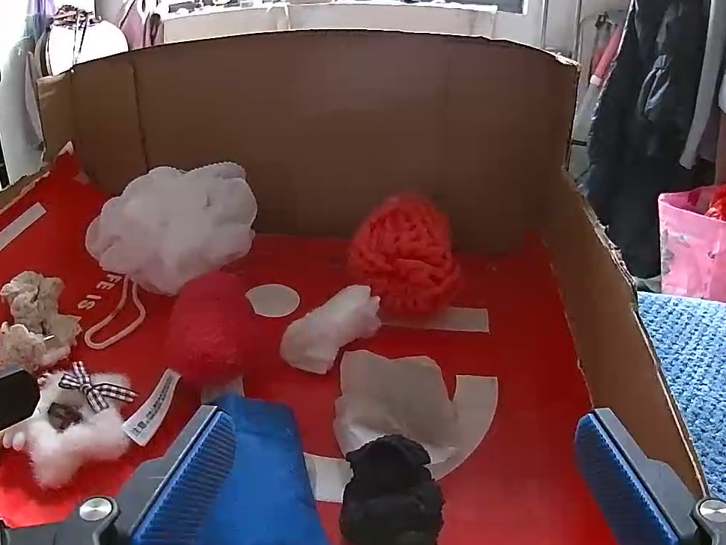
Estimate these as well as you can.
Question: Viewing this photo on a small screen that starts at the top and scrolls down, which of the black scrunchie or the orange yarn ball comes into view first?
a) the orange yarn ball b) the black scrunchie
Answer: a)

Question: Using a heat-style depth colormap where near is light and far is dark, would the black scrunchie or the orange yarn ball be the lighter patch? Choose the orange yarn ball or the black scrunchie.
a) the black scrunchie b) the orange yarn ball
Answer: a)

